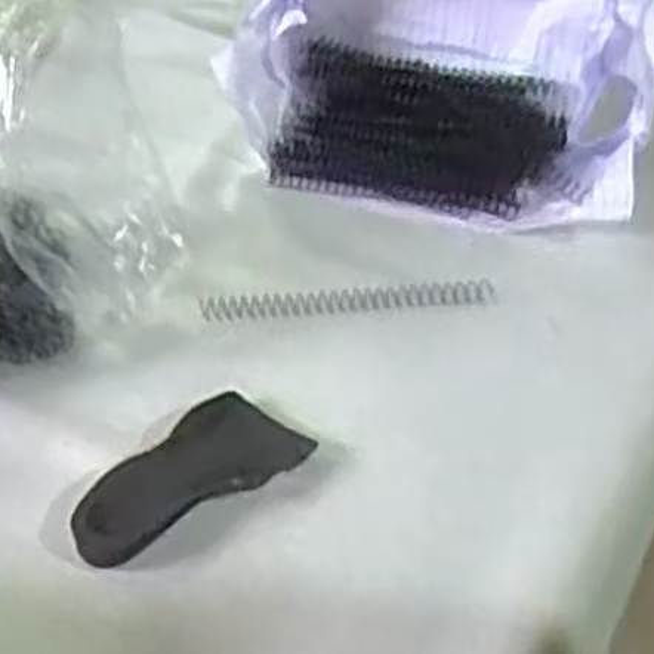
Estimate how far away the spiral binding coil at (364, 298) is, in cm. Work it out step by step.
Opposite edges: (199, 310), (495, 290)
Actual size ≈ 16.6 cm
Size in the image = sqrt((495 - 199)^2 + (310 - 290)^2) = 297 px
Focal length ≈ 1140 px
Distance = focal length * actual size / size in the image = 1140 * 16.6 / 297 = 63.7 cm
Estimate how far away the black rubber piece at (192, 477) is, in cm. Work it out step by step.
Opposite edges: (78, 555), (299, 432)
Actual size ≈ 11.8 cm
Size in the image = sqrt((299 - 78)^2 + (555 - 432)^2) = 253 px
Distance = focal length * actual size / size in the image = 1140 * 11.8 / 253 = 53.2 cm
